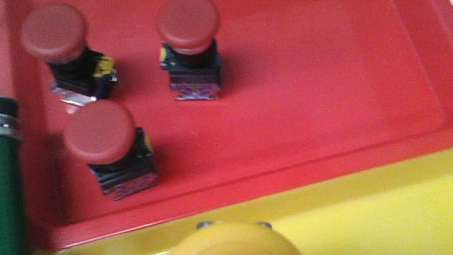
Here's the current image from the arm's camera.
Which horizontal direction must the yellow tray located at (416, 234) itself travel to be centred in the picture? Left.
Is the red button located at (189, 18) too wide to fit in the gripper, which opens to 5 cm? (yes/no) No.
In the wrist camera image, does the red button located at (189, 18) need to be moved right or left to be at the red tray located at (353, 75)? Right.
